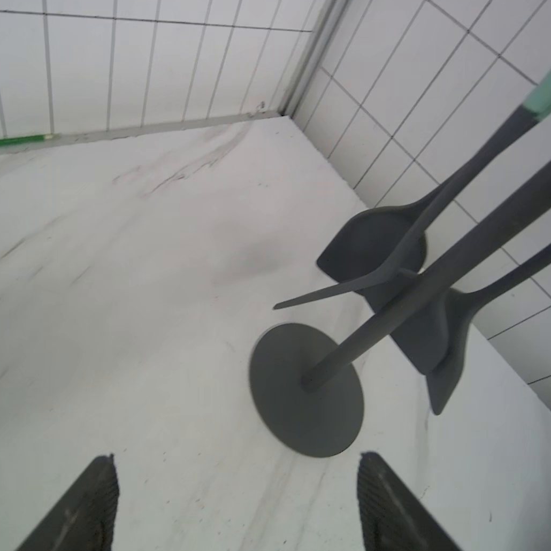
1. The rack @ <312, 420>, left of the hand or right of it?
right
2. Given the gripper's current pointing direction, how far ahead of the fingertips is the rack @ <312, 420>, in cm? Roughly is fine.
20 cm
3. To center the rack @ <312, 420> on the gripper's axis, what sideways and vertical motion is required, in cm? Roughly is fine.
8 cm to the right, 21 cm down
